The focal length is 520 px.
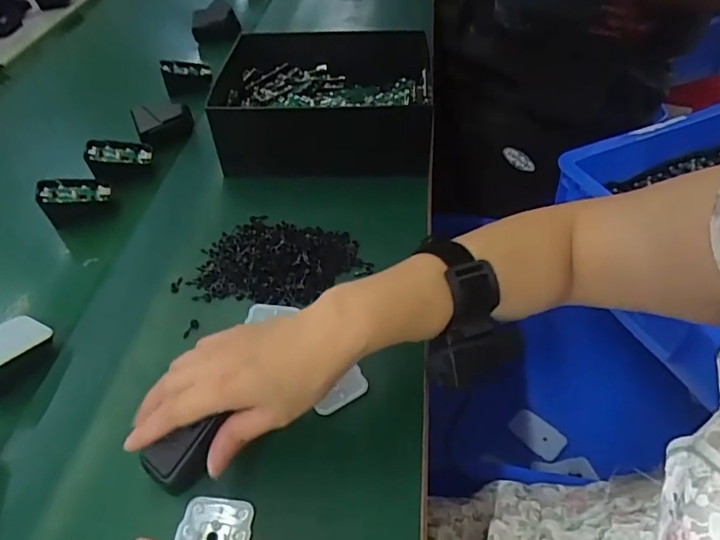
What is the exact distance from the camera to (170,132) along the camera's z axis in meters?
0.606

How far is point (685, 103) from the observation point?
1.131 metres

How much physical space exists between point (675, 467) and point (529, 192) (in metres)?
0.600

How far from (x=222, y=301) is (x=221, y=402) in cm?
16.2

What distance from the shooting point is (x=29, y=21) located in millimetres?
892

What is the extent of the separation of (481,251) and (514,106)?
540 millimetres

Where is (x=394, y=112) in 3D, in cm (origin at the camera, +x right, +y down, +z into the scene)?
(3.4, -15.3, 50.8)

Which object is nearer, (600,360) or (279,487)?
(279,487)

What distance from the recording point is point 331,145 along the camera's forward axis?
21.31 inches

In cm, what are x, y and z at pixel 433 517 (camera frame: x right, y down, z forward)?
(6.3, 21.3, 44.9)

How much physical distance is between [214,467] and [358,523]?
9.6cm

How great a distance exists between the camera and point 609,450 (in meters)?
0.651

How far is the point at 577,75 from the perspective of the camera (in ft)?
2.513

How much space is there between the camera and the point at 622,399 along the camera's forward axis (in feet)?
2.198

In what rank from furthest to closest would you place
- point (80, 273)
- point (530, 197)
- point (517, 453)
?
point (530, 197)
point (517, 453)
point (80, 273)

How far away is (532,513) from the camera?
436mm

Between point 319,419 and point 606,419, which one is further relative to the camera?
point 606,419

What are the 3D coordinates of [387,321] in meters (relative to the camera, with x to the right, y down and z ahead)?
(0.017, 0.033, 0.329)

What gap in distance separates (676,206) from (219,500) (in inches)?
13.39

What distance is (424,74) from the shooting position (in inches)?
23.55

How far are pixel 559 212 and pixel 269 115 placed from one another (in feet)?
0.969

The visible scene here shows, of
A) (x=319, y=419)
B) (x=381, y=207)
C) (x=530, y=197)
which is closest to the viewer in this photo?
(x=319, y=419)

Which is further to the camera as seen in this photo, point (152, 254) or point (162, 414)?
point (152, 254)
